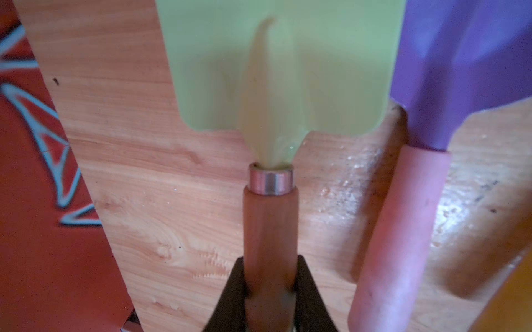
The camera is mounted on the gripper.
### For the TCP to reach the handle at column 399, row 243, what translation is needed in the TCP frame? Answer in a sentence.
Seen from the gripper's frame, the fingertips reach the handle at column 399, row 243 by moving 0.059 meters to the right, 0.018 meters up and 0.003 meters back.

